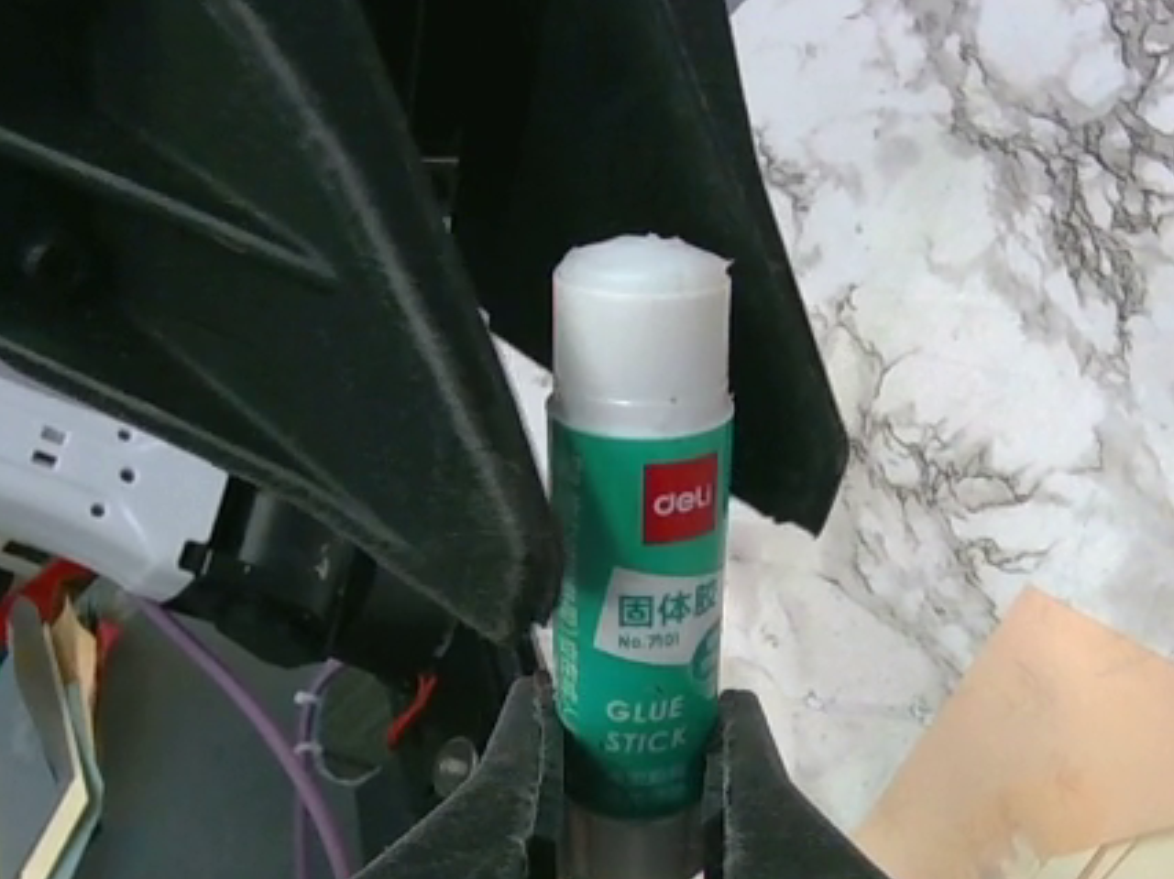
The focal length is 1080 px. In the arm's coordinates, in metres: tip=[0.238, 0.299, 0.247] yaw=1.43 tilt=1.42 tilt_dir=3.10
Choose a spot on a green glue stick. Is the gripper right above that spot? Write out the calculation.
Green glue stick: pixel (644, 303)
Spot straight below the gripper: (661, 712)
Error right in the image ~ 0.037 m
Error up in the image ~ 0.015 m
Image right, in the arm's axes = (cos(yaw), sin(yaw)) = (cos(1.43), sin(1.43)) = (0.140, 0.990)
Image up, in the arm's axes = (-sin(yaw), cos(yaw)) = (-0.990, 0.140)
Move = error right * image right + error up * image up = 0.037 * (0.140, 0.990) + 0.015 * (-0.990, 0.140) = (-0.010, 0.039) m
Target = tip + move = (0.238, 0.299) + (-0.010, 0.039) = (0.228, 0.338) m
Length of the move = sqrt((-0.010)**2 + 0.039**2) = 0.040 m
Lined up (within 0.02 m)? 0.040 >= 0.02, so no
